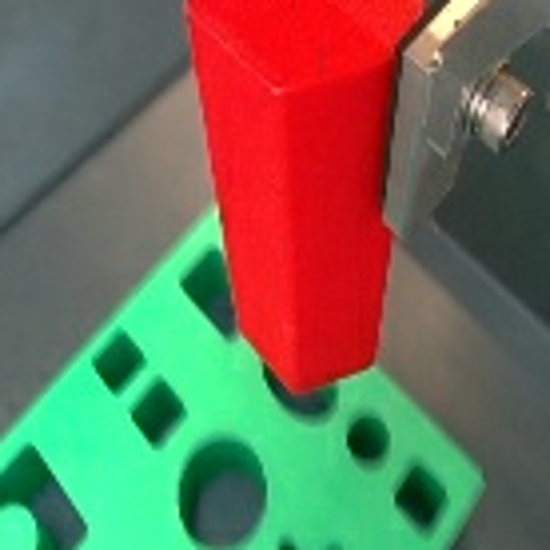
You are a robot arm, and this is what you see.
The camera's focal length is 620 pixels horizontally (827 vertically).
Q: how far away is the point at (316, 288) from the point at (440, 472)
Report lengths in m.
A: 0.249 m
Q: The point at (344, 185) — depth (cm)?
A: 13.4 cm
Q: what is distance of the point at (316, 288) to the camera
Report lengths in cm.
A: 15.6 cm
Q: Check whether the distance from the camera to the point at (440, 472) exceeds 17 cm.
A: yes
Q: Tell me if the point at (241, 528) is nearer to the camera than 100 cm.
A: yes
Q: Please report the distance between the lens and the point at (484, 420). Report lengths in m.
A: 0.437 m
